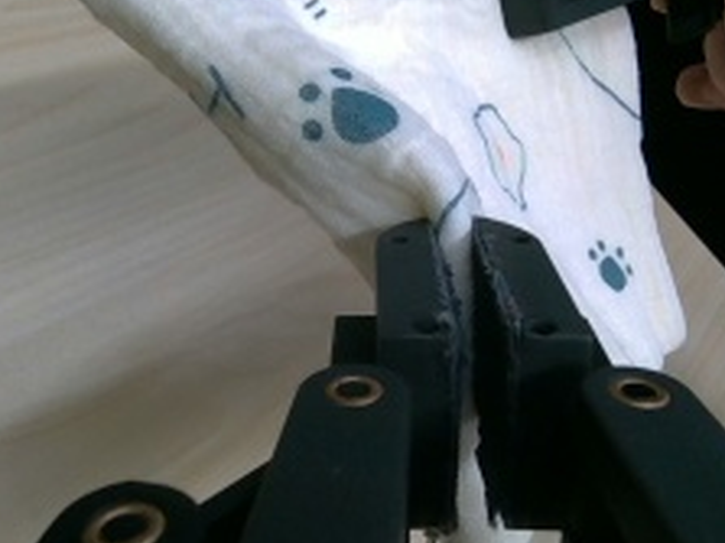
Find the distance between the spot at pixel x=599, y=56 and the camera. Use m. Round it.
0.19 metres
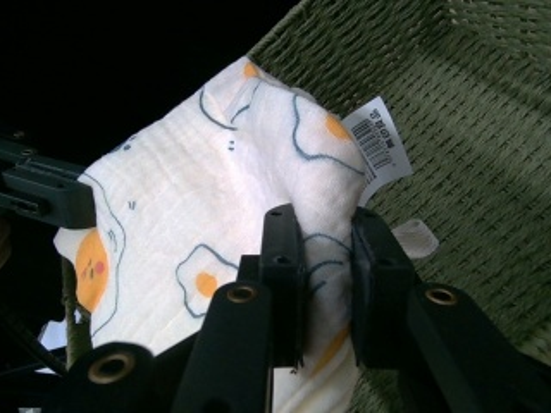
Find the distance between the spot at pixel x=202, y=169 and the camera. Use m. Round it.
0.16 metres
